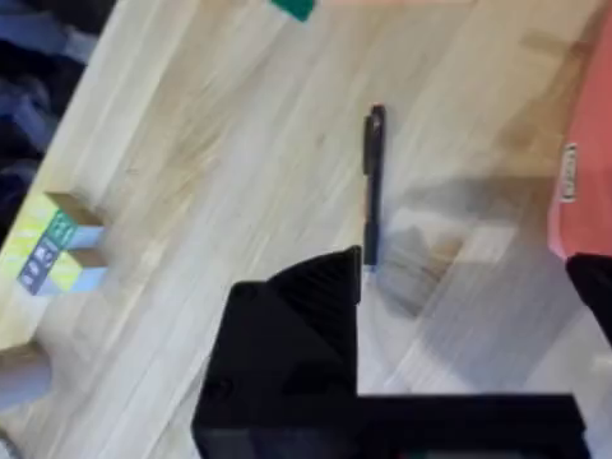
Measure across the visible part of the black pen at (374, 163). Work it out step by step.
Physical span: about 12.6 cm
Endpoints: (374, 106), (374, 265)
Apparent span = 265 - 106 = 159 px
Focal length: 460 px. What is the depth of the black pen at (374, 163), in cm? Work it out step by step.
Distance from the camera = focal length * physical span / apparent span = 460 * 12.6 / 159 = 36.5 cm
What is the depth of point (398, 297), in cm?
36.9
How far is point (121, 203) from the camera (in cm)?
45.3
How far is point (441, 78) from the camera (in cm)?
36.2
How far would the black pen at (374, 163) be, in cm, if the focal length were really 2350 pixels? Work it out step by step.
Distance from the camera = focal length * physical span / apparent span = 2350 * 12.6 / 159 = 186.2 cm
